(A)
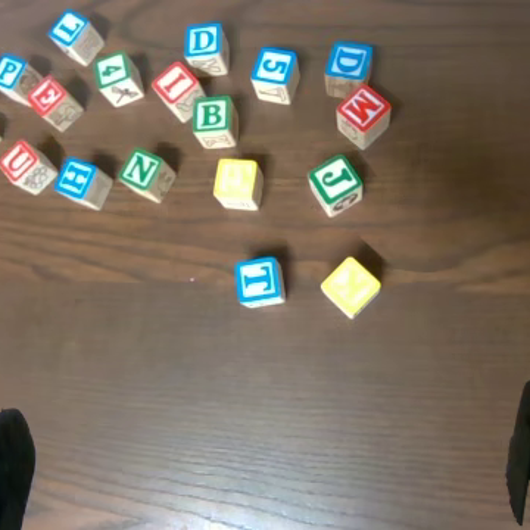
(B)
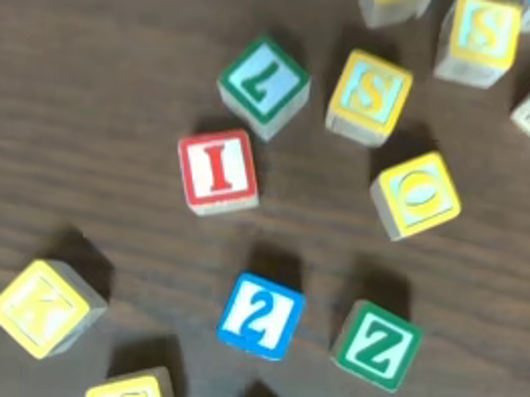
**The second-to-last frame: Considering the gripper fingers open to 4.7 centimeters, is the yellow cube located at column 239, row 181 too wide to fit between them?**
no

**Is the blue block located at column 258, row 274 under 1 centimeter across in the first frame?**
no

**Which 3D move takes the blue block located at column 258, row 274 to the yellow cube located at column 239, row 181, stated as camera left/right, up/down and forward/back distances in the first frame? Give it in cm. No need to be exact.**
1 to the left; 7 up; 2 forward

